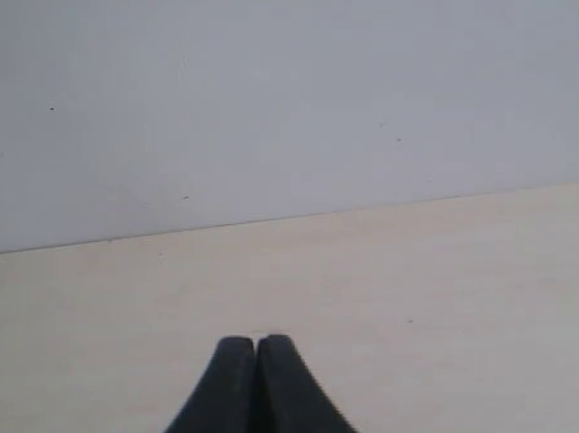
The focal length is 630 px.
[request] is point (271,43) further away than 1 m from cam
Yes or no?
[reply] No
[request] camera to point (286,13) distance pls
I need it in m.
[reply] 0.500 m
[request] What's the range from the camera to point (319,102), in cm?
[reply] 55.9 cm
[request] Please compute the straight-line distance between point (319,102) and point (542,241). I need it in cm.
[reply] 23.6 cm
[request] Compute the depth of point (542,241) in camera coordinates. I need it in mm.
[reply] 585 mm
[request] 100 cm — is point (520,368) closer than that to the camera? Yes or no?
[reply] Yes
